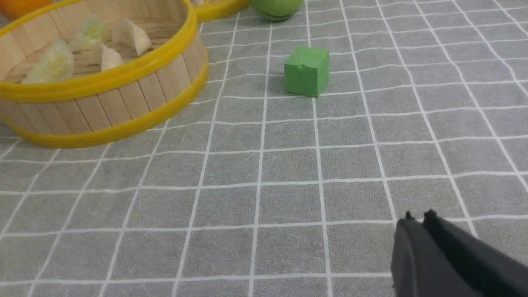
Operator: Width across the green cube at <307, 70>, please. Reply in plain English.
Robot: Looks like 46 mm.
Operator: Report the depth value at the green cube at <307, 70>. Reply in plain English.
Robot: It's about 358 mm away.
